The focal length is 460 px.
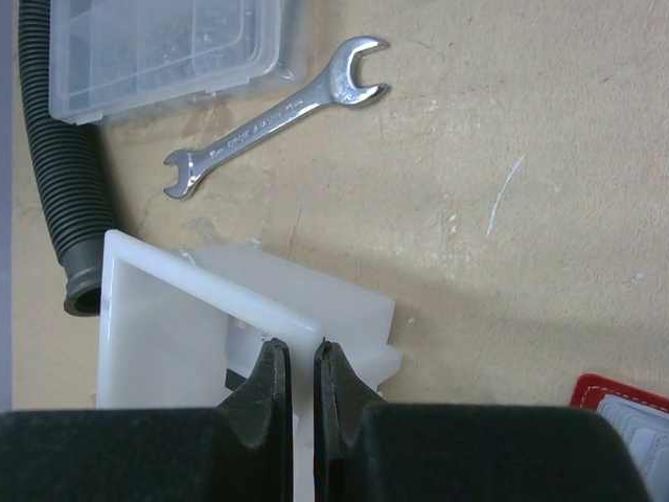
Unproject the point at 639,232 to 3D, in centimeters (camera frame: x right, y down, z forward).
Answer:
(11.4, -0.7, 17.4)

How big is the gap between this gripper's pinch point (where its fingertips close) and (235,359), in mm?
122

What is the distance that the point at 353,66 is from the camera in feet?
0.769

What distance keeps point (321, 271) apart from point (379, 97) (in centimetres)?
9.5

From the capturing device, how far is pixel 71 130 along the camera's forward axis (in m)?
0.332

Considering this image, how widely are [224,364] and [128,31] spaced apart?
212 mm

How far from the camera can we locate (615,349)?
0.177 meters

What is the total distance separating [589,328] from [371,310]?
0.285 feet

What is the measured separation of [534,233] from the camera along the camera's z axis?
0.632 ft

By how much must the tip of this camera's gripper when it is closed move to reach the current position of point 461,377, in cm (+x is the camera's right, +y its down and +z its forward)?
(6.7, 1.9, 6.2)

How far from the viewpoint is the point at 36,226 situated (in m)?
0.417

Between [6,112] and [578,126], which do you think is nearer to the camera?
[578,126]

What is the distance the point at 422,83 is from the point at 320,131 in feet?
0.197

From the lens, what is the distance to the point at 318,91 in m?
0.246

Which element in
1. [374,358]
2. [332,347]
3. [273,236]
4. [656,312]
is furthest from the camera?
[273,236]

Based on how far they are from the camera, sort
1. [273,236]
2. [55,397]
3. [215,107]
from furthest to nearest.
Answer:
[55,397]
[215,107]
[273,236]

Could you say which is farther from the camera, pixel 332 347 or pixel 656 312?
pixel 656 312

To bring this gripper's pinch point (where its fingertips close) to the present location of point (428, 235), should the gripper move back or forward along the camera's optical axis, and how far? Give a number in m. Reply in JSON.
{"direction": "forward", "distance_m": 0.071}

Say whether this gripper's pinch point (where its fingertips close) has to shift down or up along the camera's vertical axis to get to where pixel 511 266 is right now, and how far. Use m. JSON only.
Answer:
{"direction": "up", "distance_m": 0.031}

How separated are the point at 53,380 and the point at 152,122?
25.7 centimetres

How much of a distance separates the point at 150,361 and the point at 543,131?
0.209 metres

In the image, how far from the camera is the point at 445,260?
0.212m

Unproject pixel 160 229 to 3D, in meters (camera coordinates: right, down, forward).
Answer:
(-0.125, -0.015, 0.320)

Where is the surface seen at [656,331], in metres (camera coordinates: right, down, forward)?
(0.118, 0.029, 0.170)

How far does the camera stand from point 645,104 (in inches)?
6.83

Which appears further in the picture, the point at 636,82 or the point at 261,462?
the point at 636,82

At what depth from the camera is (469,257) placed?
0.676ft
